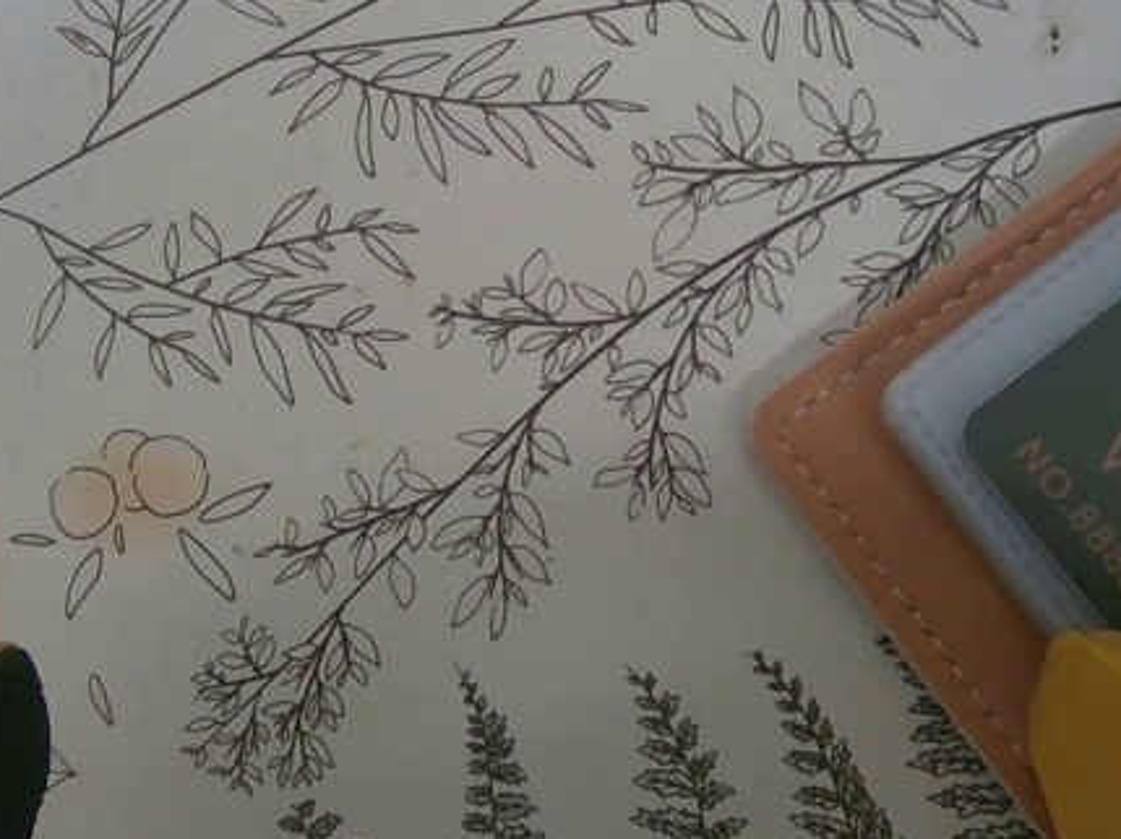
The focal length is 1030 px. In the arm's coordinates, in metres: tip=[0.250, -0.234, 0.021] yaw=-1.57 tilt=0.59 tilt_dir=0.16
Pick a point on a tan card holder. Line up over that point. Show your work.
Tan card holder: pixel (960, 626)
Where the gripper would land: (549, 658)
Gap right in the picture: about 0.041 m
Gap up in the picture: about 0.004 m
Picture right, in the arm's axes = (cos(yaw), sin(yaw)) = (cos(-1.57), sin(-1.57)) = (0.001, -1.000)
Picture up, in the arm's axes = (-sin(yaw), cos(yaw)) = (1.000, 0.001)
Move = gap right * picture right + gap up * picture up = 0.041 * (0.001, -1.000) + 0.004 * (1.000, 0.001) = (0.004, -0.041) m
Goal = tip + move = (0.250, -0.234) + (0.004, -0.041) = (0.254, -0.275) m
Distance to move = sqrt(0.004^2 + (-0.041)^2) = 0.041 m
Lined up before moving (within 0.02 m)? 0.041 >= 0.02, so no
